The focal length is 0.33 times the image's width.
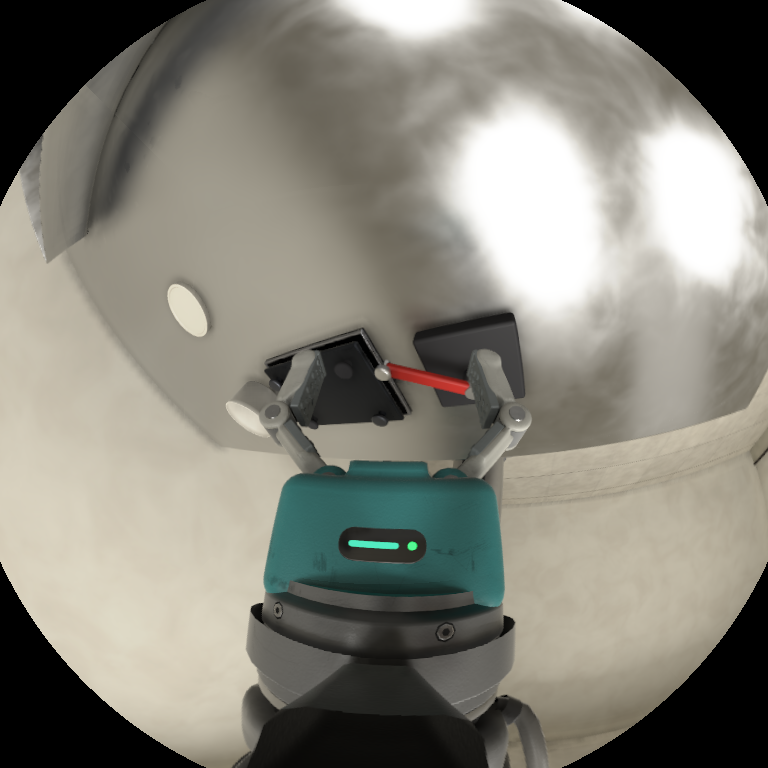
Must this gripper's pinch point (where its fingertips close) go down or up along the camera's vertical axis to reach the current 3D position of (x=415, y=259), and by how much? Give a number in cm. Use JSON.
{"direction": "up", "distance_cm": 9.4}

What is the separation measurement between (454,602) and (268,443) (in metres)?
0.674

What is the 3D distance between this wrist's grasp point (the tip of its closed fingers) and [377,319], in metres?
0.146

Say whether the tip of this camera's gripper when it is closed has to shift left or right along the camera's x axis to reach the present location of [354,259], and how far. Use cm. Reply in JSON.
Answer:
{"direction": "left", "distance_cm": 3.2}

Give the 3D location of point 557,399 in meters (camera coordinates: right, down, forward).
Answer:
(0.210, 0.019, 0.259)

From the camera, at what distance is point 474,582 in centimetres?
4.0

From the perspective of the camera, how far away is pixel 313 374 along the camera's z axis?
0.108 m

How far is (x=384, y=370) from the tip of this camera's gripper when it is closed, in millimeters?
109

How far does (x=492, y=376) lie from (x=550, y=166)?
0.558 ft

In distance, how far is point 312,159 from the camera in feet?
0.480

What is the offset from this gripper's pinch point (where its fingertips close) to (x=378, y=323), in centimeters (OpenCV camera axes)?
(-1.1, -5.1, 13.8)

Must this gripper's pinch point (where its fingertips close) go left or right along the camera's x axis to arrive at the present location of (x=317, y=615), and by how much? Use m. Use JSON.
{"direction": "left", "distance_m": 0.017}

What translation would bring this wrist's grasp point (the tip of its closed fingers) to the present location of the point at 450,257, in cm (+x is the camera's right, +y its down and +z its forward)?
(4.9, -9.3, 6.8)

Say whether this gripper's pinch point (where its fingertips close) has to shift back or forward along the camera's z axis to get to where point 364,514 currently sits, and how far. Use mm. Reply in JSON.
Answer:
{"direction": "back", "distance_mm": 67}

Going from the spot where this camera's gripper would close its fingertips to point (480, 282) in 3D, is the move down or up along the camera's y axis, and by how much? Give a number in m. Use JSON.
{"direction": "up", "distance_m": 0.076}

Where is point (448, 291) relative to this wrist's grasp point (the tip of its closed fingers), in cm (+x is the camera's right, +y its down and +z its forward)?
(5.2, -7.1, 9.1)

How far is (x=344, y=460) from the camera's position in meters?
1.508

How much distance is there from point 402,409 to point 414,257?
0.675ft

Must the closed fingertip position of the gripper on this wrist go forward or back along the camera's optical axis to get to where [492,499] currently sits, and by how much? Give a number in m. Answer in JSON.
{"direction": "back", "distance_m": 0.066}

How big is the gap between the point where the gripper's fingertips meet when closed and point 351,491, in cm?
7.4
